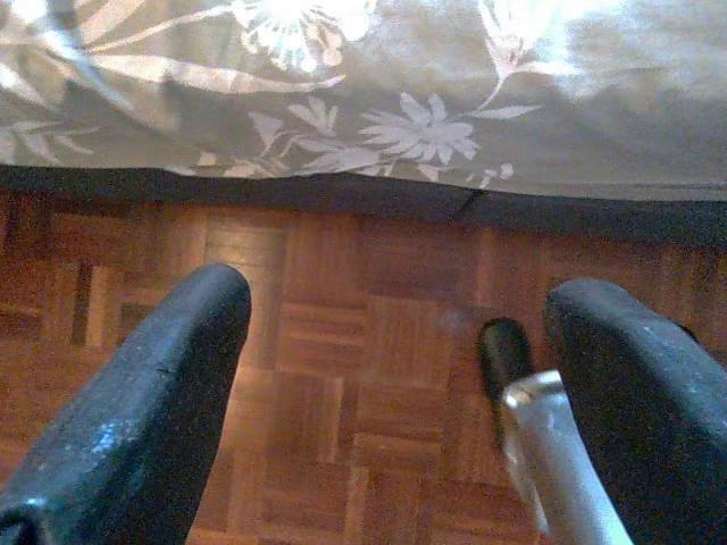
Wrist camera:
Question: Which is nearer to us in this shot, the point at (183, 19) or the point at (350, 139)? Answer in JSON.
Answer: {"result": "point at (183, 19)"}

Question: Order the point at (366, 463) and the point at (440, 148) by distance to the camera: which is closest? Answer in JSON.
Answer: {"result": "point at (440, 148)"}

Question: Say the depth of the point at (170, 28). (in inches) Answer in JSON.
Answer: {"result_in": 10.2}

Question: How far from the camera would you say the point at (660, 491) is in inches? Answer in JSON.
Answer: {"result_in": 2.6}

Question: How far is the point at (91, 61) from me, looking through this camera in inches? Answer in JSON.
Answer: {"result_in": 10.6}

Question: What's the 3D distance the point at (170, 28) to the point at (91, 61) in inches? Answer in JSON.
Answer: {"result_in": 2.1}

